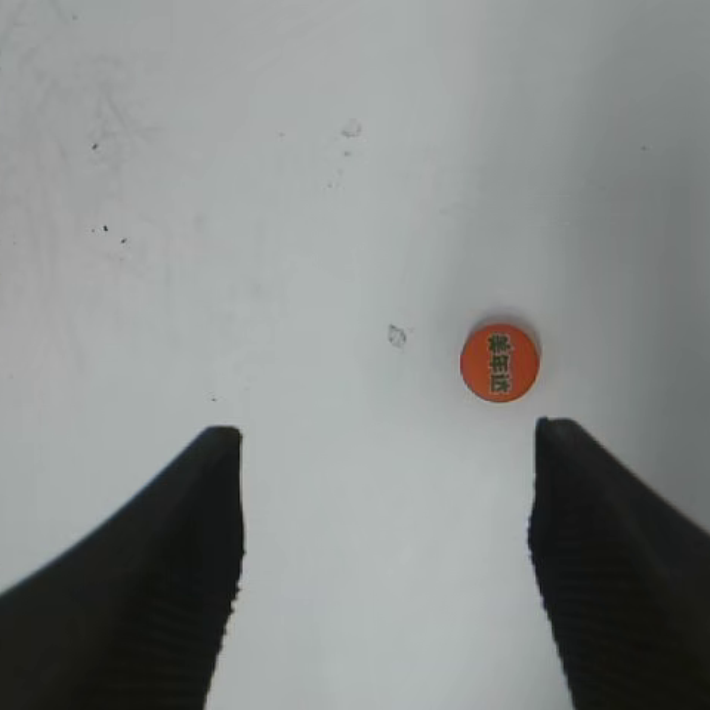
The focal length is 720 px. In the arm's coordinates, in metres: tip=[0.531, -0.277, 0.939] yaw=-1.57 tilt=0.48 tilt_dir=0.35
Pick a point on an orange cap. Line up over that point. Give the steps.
Orange cap: pixel (502, 355)
Going straight down, the gripper lands at: (453, 402)
Gap right in the picture ~ 0.018 m
Gap up in the picture ~ 0.018 m
Picture right, in the arm's axes = (cos(yaw), sin(yaw)) = (cos(-1.57), sin(-1.57)) = (0.001, -1.000)
Picture up, in the arm's axes = (-sin(yaw), cos(yaw)) = (1.000, 0.001)
Move = gap right * picture right + gap up * picture up = 0.018 * (0.001, -1.000) + 0.018 * (1.000, 0.001) = (0.018, -0.018) m
Goal = tip + move = (0.531, -0.277) + (0.018, -0.018) = (0.549, -0.295) m
Distance to move = sqrt(0.018**2 + (-0.018)**2) = 0.025 m
Lined up already (within 0.02 m)? 0.025 >= 0.02, so no
